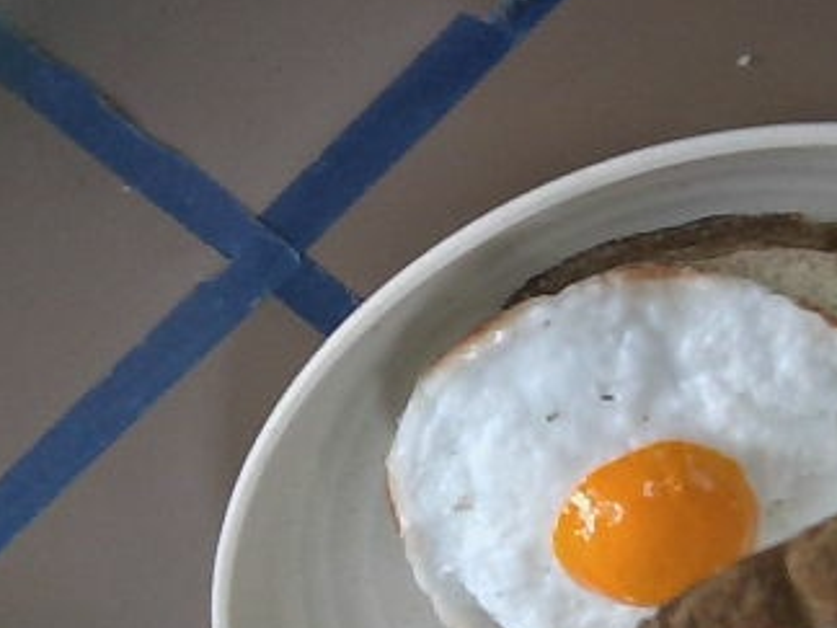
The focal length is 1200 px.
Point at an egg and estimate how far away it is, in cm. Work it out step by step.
Location: (649, 422)
Edges: (425, 587), (821, 315)
Size in the image = √((821 − 425)² + (587 − 315)²) = 480 px
Physical size ≈ 8.5 cm
Distance = focal length × physical size / size in the image = 1200 × 8.5 / 480 = 21.2 cm
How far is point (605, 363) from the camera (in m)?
0.195
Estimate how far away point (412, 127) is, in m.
0.197
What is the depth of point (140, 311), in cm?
20.9
